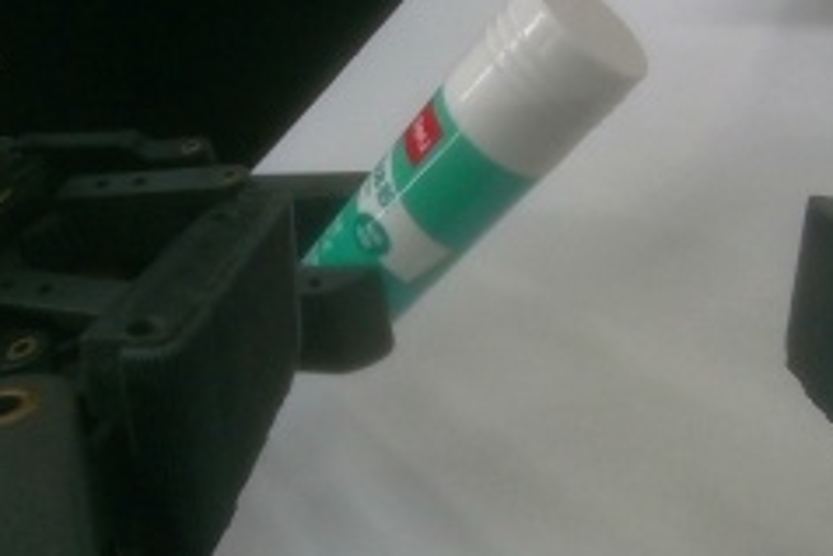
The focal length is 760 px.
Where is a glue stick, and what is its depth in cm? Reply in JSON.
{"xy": [551, 68], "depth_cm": 12.2}
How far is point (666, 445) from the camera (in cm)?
19.3
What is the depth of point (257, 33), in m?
1.130
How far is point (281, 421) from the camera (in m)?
0.303
